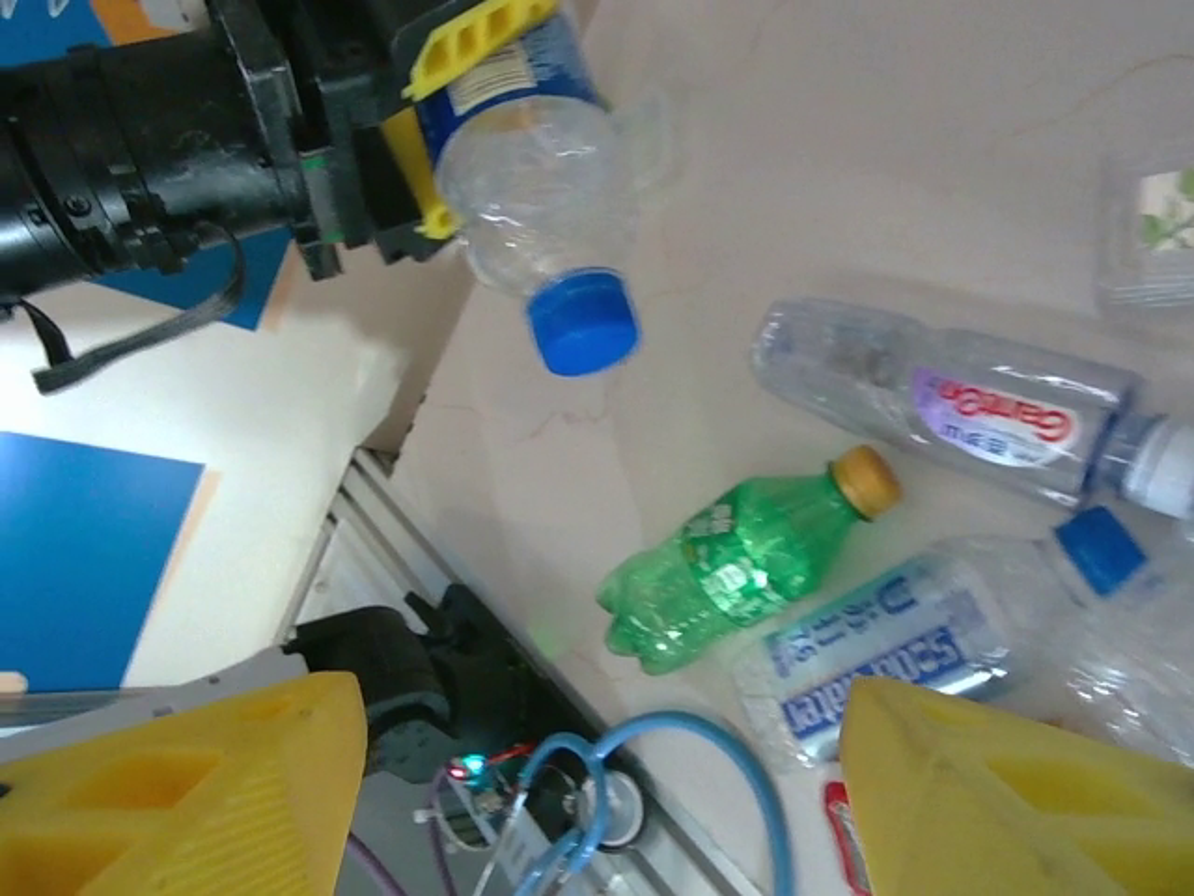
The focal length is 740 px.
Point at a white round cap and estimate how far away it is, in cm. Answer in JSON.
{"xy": [1159, 484], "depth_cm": 24.3}
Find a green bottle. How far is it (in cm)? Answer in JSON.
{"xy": [756, 551], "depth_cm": 32.5}
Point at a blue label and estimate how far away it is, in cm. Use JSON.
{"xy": [541, 64], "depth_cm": 21.4}
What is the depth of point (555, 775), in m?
0.427
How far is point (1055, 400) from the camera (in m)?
0.258
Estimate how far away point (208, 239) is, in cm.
21.4
